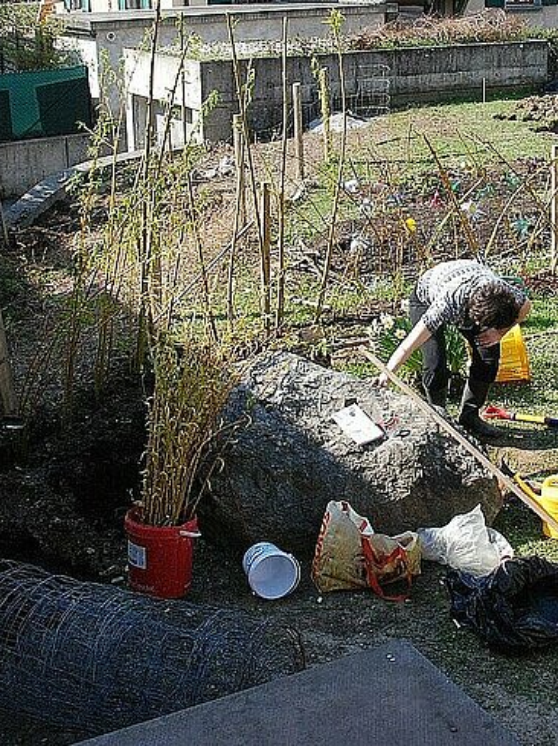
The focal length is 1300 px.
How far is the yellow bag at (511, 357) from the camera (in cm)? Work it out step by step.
Edge pixels: (516, 326), (516, 383)
Actual size ≈ 35.7 cm
Apparent size = 383 - 326 = 57 px
Distance = focal length · actual size / apparent size = 1300 · 35.7 / 57 = 814.2 cm
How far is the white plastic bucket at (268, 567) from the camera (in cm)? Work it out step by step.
Edge pixels: (269, 542), (269, 600)
Actual size ≈ 25.1 cm
Apparent size = 600 - 542 = 58 px
Distance = focal length · actual size / apparent size = 1300 · 25.1 / 58 = 562.6 cm
